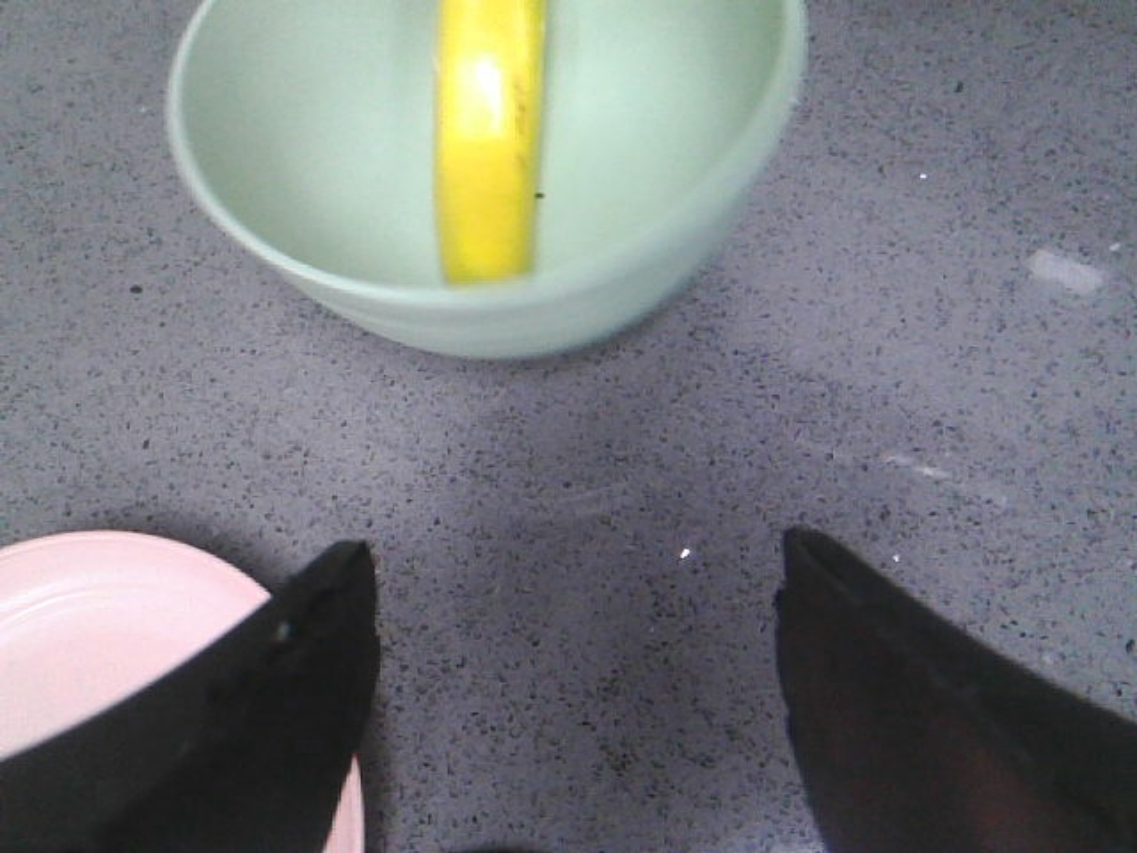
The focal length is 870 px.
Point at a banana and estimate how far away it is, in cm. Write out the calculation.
Position in the image: (491, 39)
Opposite edges: (435, 140), (538, 143)
Span in the image = √((538 - 435)² + (143 - 140)²) = 103 px
Real span ≈ 3.5 cm
Distance from the camera = focal length × real span / span in the image = 870 × 3.5 / 103 = 29.6 cm
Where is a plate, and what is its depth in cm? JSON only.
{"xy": [103, 608], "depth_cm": 29.7}
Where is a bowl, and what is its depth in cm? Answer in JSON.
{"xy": [302, 98], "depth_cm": 31.5}
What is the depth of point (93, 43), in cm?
41.1
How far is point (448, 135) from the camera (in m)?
0.292
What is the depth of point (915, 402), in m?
0.314
